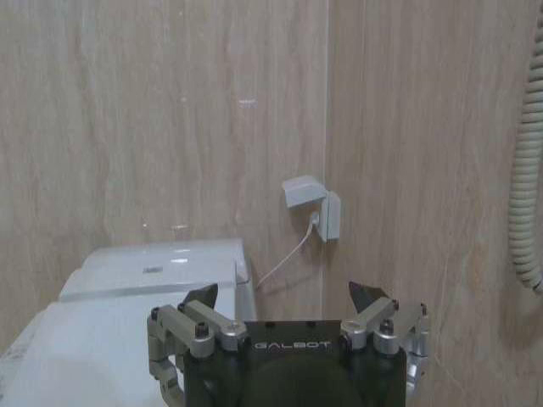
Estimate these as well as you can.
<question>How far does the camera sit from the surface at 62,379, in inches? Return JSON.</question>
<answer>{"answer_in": 18.1}</answer>
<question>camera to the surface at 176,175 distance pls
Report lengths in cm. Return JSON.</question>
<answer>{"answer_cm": 84.4}</answer>
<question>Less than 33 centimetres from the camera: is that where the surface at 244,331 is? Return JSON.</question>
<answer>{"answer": true}</answer>
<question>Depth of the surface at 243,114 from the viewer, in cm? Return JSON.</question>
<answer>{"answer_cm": 84.0}</answer>
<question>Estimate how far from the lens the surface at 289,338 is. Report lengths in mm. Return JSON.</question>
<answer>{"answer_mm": 148}</answer>
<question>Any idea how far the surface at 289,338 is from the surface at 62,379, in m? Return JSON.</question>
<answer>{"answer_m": 0.506}</answer>
